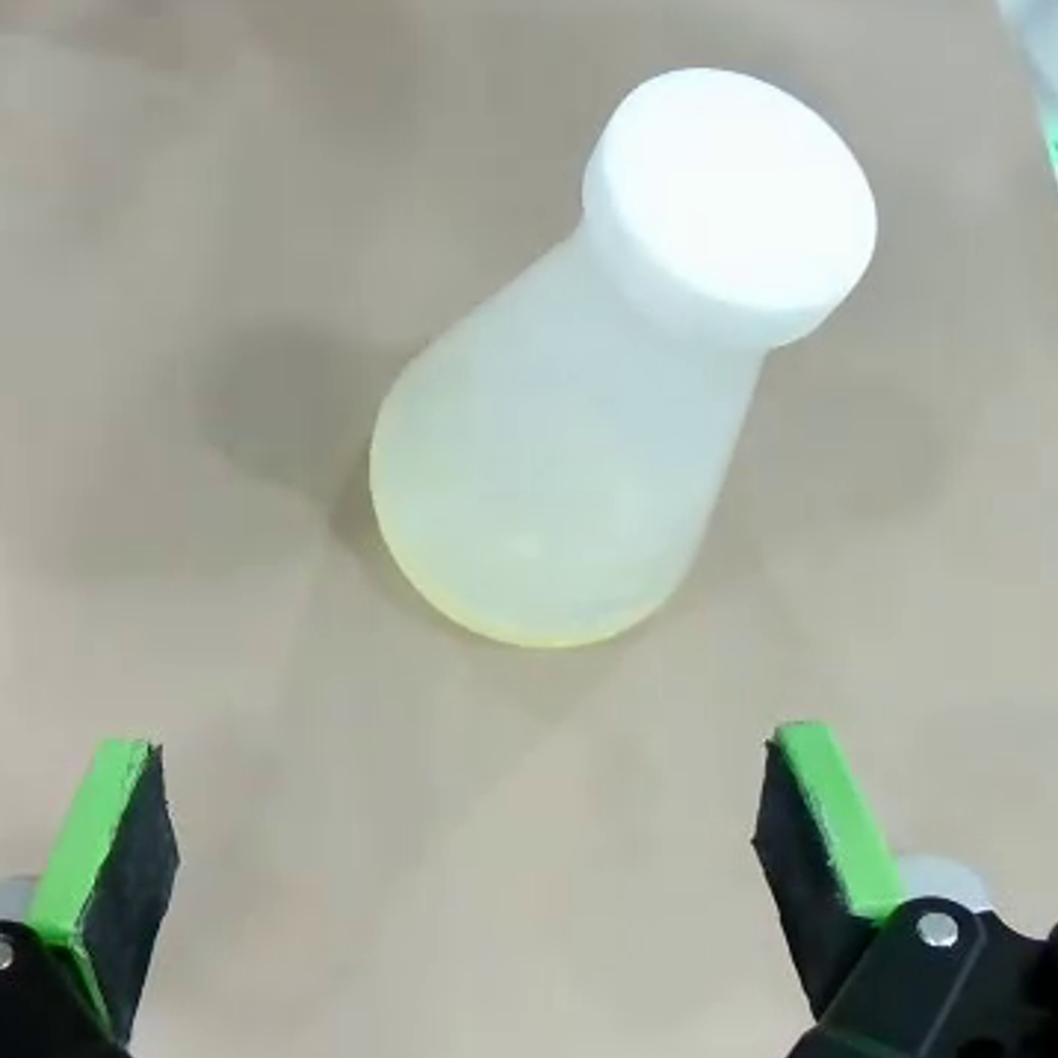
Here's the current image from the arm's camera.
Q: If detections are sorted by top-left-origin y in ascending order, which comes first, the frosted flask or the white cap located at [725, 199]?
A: the white cap
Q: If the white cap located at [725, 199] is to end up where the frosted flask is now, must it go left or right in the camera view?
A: left
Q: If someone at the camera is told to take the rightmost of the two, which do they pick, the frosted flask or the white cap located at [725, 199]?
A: the white cap
